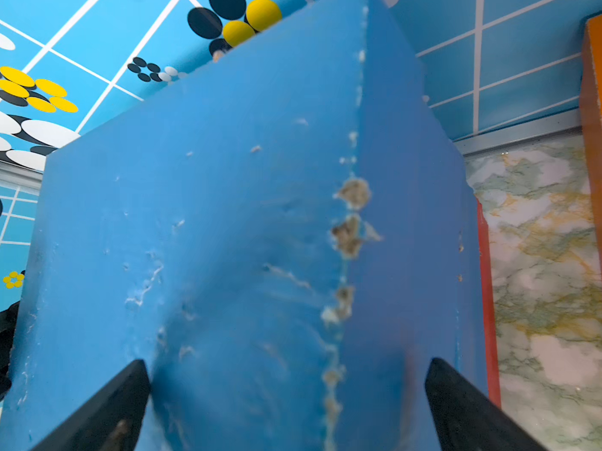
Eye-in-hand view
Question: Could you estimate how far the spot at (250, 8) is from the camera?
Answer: ~23.8 centimeters

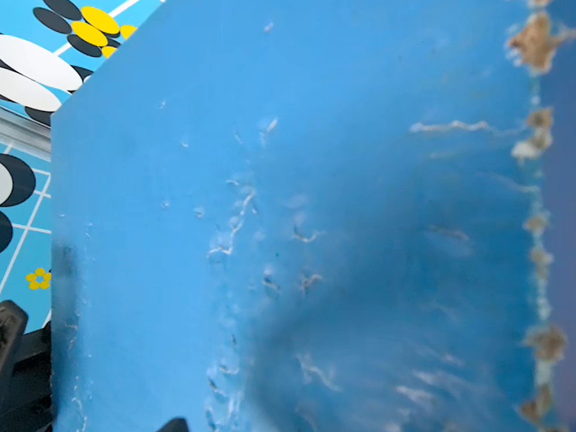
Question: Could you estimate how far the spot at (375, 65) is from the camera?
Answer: ~8.7 centimeters

